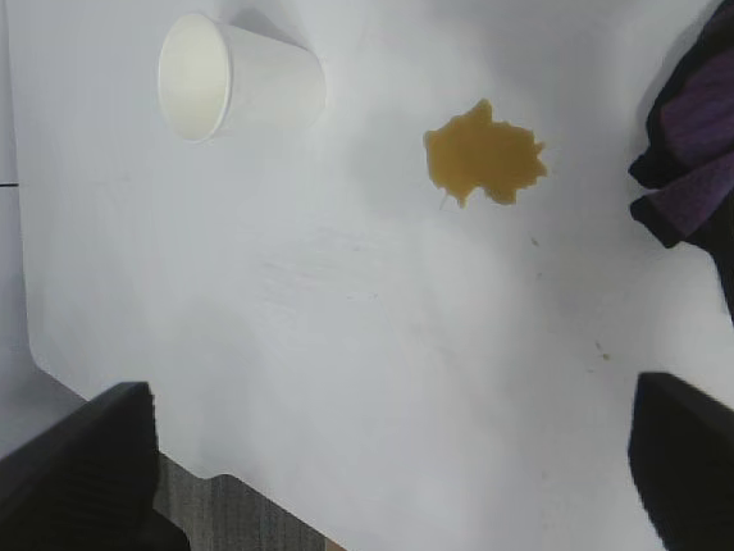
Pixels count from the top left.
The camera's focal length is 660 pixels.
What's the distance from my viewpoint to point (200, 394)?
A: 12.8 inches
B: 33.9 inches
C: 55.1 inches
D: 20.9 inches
D
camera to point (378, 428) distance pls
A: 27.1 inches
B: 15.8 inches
B
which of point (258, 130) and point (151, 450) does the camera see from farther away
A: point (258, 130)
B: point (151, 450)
A
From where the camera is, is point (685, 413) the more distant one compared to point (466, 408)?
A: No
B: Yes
A
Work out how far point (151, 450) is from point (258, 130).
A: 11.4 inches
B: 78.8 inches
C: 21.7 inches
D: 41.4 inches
A
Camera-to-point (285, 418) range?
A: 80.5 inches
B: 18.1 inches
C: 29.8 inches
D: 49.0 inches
B
